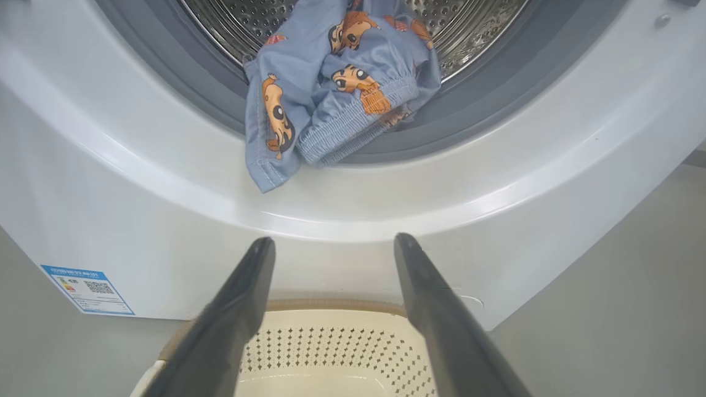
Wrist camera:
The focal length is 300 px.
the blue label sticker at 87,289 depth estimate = 30.5 cm
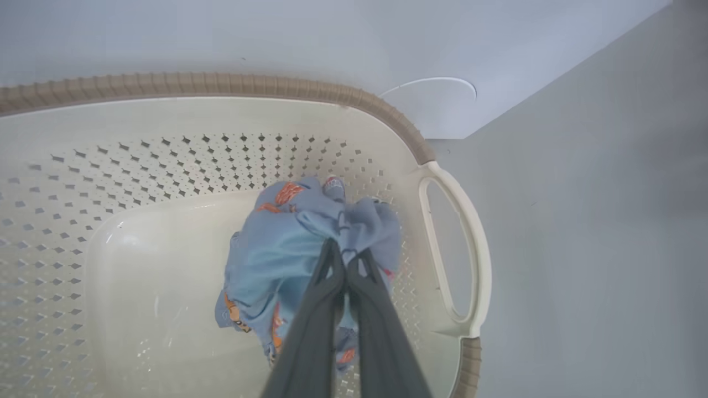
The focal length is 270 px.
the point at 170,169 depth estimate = 20.3 cm
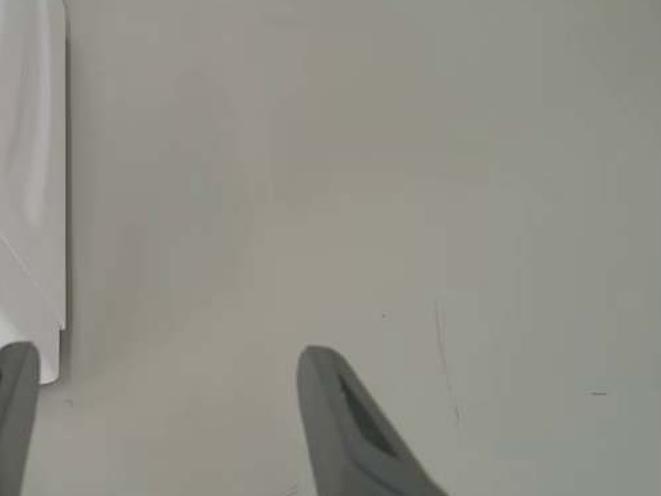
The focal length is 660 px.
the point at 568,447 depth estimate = 33.4 cm
